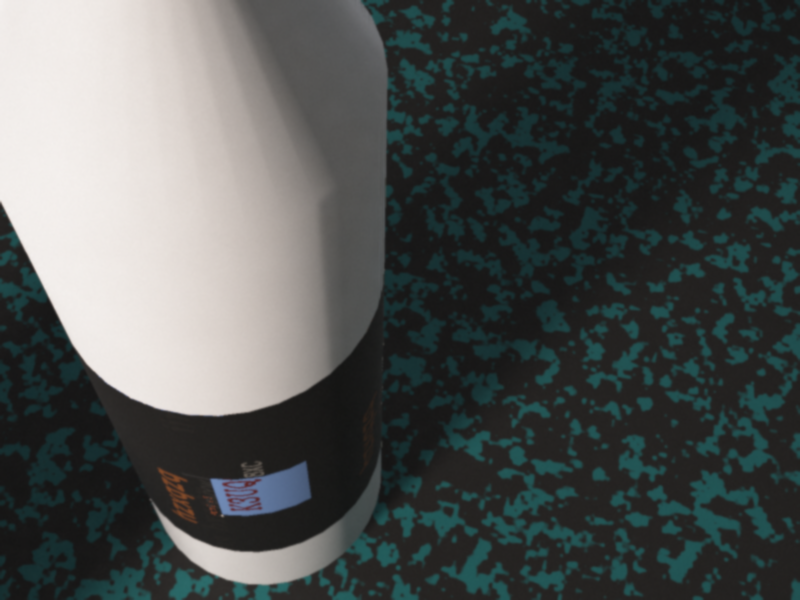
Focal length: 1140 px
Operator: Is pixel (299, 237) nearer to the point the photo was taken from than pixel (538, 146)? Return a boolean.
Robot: True
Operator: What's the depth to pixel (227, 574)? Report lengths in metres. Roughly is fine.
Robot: About 0.42 m.
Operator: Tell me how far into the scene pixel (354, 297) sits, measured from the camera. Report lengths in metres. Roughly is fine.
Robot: About 0.27 m.
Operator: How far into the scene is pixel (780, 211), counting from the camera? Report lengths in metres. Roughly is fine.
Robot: About 0.51 m.
